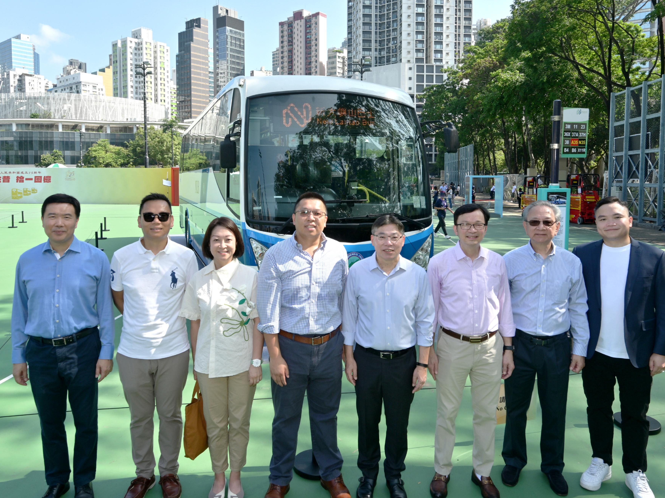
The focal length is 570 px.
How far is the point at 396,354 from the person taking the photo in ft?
11.2

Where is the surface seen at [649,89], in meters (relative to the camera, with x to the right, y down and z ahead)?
(12.76, -6.41, 22.50)

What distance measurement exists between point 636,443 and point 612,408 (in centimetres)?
148

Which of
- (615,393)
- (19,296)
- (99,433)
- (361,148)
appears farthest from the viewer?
(361,148)

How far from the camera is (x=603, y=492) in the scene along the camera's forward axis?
3591 mm

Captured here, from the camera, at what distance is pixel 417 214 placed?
7.19 metres

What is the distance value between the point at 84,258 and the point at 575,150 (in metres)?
13.3

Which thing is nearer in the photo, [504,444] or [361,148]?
[504,444]

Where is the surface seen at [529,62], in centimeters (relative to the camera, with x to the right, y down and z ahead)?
(943, -894, 2689)

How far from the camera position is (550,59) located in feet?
86.2

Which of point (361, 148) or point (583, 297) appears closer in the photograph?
point (583, 297)

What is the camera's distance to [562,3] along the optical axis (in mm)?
24467

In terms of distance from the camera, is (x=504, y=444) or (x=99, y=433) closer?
(x=504, y=444)

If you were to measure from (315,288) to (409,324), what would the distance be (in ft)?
1.98

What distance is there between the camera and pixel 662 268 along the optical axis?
3383 mm

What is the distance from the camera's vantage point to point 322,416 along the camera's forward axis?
11.6ft

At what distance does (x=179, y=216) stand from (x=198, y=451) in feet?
78.7

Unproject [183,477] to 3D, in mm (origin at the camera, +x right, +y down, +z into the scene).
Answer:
(-989, 1520, 3835)

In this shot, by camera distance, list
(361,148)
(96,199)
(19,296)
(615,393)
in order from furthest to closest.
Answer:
(96,199) > (361,148) > (615,393) > (19,296)

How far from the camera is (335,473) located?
3578mm

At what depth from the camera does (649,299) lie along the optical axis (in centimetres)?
341

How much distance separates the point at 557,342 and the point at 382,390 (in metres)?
1.14

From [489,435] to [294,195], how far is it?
3.90 metres
